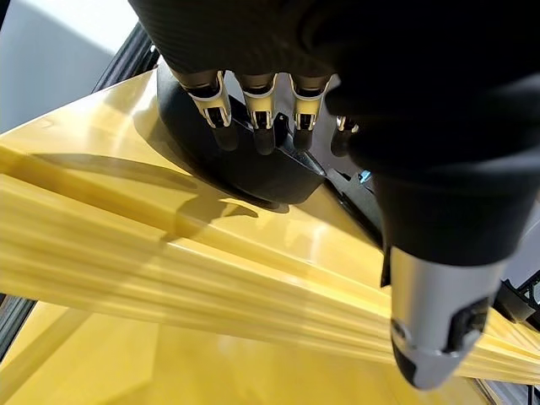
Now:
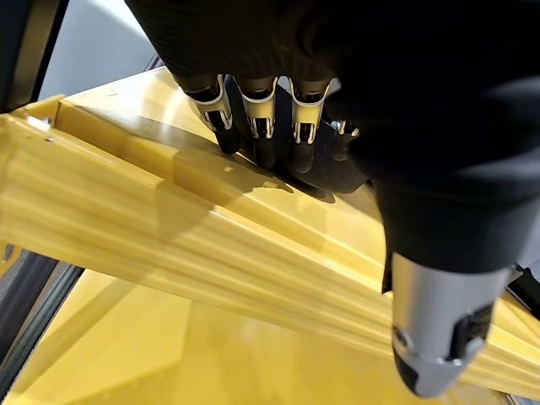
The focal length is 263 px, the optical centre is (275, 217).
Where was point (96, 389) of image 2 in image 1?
out of view
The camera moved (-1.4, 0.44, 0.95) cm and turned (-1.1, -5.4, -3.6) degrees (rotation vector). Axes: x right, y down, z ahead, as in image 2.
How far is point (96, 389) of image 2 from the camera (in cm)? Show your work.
In image 1: out of view, so can't triangulate
Depth ≈ 29.2 cm
